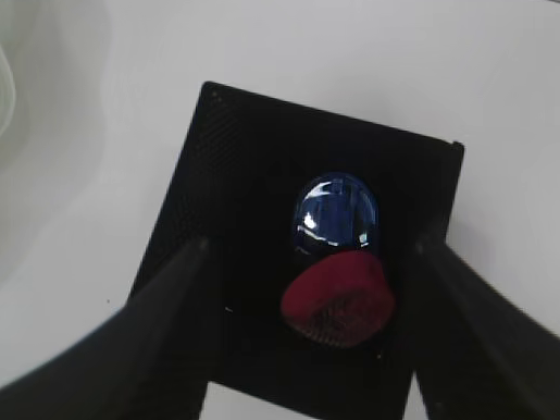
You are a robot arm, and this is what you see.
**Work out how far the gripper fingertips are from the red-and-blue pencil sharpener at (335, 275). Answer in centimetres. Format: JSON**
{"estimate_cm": 0.9}

